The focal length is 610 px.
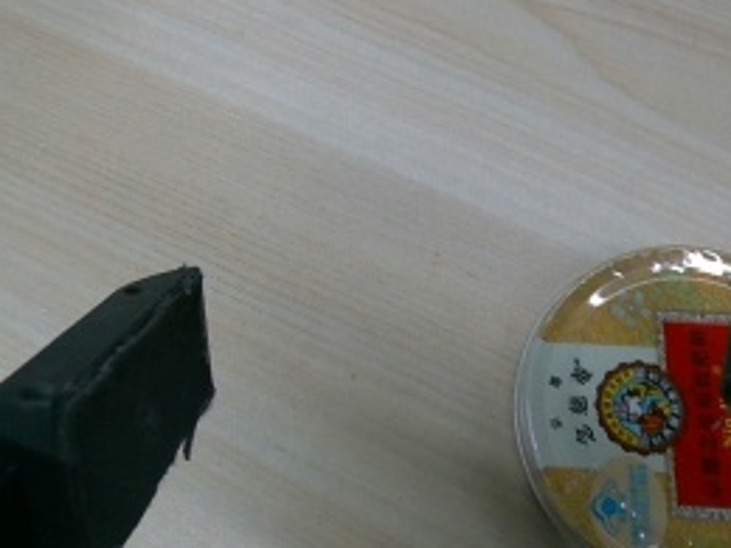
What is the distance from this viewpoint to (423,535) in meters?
0.137

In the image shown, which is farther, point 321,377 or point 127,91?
point 127,91

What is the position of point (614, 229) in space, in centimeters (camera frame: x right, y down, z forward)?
(6.5, -1.2, 15.5)

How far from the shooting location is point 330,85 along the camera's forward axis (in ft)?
0.577

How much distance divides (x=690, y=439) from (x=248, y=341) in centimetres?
10.1

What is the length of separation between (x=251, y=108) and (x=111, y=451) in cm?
12.5

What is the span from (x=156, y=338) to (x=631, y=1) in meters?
0.171

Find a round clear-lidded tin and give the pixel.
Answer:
[662, 473]

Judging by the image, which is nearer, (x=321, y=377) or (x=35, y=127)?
(x=321, y=377)

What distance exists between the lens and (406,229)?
16.0 cm

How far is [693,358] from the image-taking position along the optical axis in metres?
0.121

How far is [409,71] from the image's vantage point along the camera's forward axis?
0.576ft

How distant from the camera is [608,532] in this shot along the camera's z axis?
4.44 inches

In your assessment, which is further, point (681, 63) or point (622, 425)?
point (681, 63)

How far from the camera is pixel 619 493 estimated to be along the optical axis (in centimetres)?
11.4

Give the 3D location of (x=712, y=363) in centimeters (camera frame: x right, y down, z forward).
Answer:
(7.1, 1.9, 12.0)

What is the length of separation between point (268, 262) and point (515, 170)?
7.0cm

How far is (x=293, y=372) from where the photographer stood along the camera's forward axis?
0.494 feet
